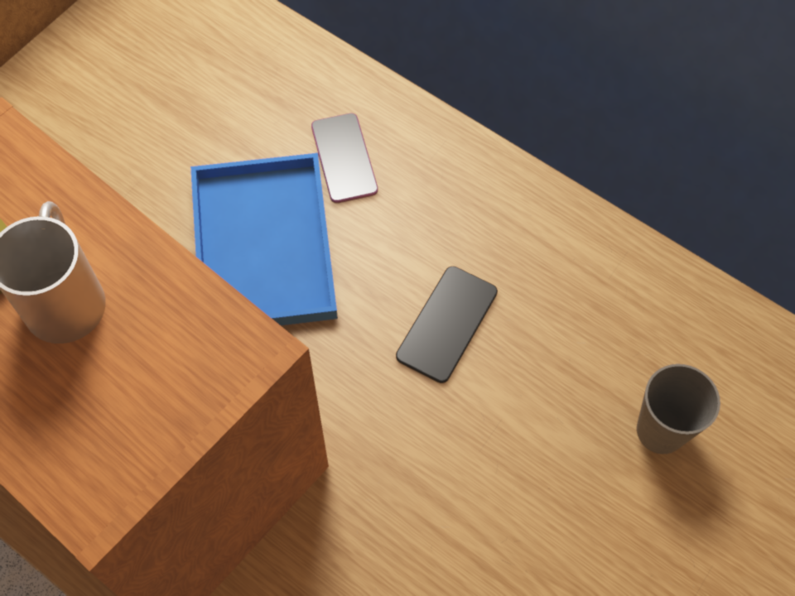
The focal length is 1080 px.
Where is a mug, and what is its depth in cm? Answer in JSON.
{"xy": [40, 266], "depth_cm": 102.7}
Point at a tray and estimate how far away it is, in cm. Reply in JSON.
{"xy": [267, 234], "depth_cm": 149.0}
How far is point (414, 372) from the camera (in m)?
1.403
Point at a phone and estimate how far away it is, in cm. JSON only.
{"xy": [446, 324], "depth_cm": 142.5}
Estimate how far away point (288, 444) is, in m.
1.153
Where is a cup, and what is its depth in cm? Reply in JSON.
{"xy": [676, 407], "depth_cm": 136.1}
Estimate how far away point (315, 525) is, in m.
1.313
